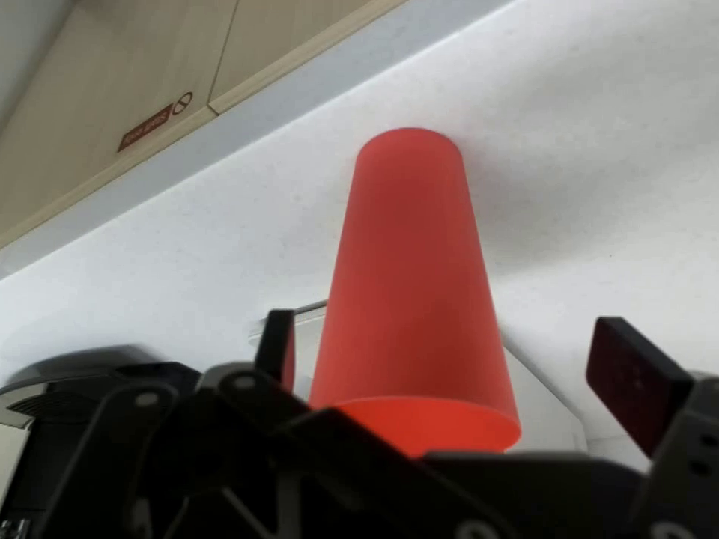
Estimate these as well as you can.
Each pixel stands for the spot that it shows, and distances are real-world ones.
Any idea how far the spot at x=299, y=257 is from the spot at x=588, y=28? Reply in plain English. The real-world distance between the spot at x=299, y=257 and the spot at x=588, y=28 is approximately 9.0in.
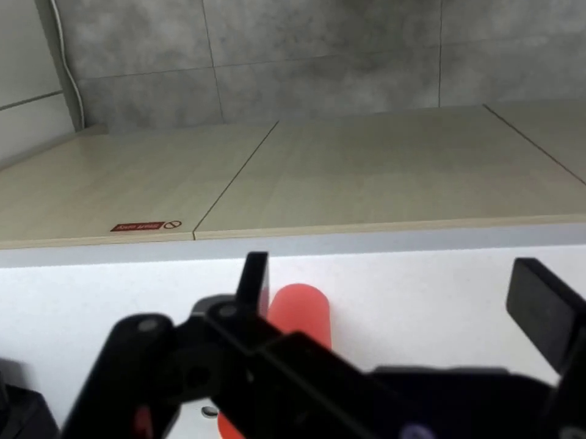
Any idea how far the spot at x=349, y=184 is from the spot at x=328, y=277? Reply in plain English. The real-world distance between the spot at x=349, y=184 and the spot at x=328, y=277 is approximately 9.1in.
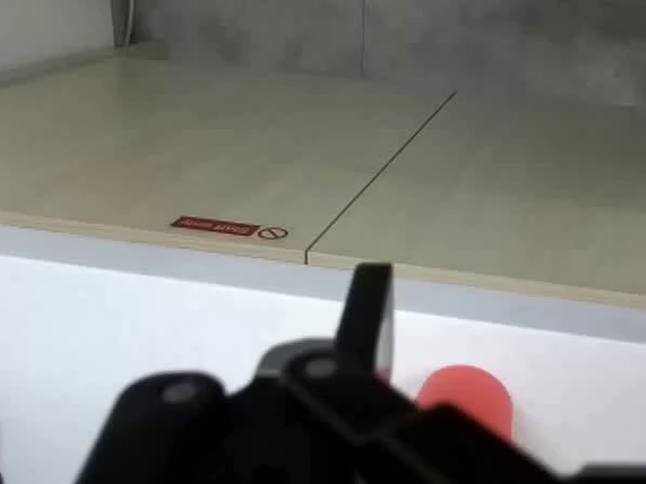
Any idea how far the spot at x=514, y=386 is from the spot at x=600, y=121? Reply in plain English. The real-world distance between the spot at x=514, y=386 and the spot at x=600, y=121 is approximately 25.3in.
